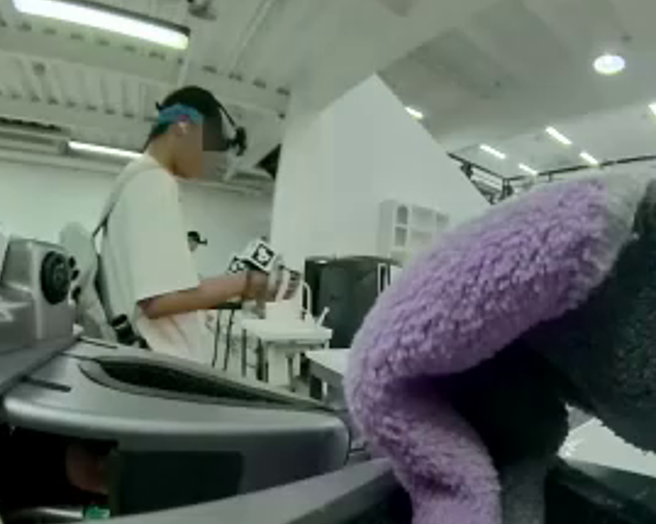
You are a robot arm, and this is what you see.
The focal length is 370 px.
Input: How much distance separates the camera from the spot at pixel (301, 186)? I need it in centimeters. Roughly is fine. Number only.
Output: 347
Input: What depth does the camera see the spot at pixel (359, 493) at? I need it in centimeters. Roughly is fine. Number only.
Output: 7
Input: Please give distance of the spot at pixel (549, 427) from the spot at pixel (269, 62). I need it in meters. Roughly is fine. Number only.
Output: 3.41
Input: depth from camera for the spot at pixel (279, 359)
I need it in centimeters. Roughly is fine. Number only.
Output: 292
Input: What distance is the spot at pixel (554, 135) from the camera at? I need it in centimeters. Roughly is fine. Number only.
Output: 521
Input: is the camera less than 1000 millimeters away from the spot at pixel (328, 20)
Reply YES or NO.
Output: NO
